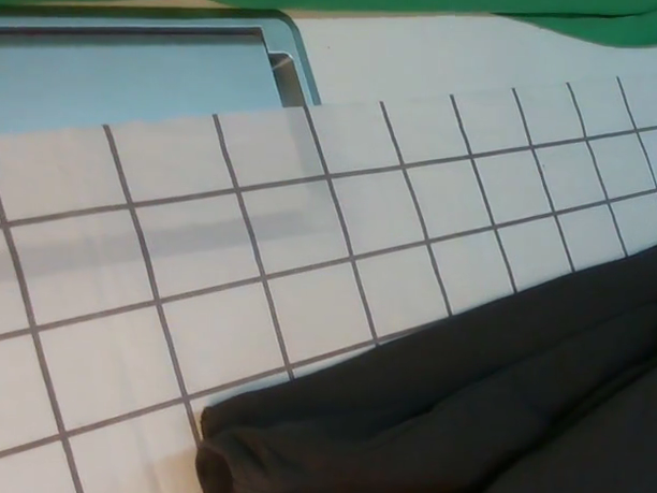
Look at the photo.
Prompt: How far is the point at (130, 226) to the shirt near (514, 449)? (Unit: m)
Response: Around 0.192m, point to point.

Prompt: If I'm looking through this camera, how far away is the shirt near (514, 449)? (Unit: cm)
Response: About 43.1cm.

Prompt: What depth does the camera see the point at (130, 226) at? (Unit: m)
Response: The point at (130, 226) sits about 0.401m away.

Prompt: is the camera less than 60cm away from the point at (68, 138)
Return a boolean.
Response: true

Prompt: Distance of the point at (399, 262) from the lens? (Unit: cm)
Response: 46.2cm or so.

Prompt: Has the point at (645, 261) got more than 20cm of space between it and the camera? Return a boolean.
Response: true

